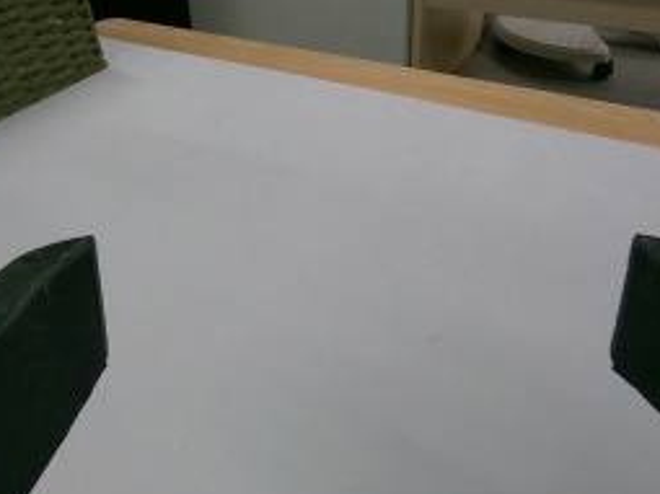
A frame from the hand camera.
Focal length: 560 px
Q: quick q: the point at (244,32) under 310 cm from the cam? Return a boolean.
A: True
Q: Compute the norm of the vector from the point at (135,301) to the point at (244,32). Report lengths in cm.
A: 164.5 cm.
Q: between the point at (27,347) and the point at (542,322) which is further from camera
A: The point at (542,322).
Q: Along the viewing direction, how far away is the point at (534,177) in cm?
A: 35.9 cm.
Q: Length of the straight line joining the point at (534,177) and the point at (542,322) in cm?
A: 12.2 cm.
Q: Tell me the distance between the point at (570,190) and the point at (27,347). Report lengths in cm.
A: 33.7 cm.
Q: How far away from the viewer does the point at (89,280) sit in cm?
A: 8.5 cm.
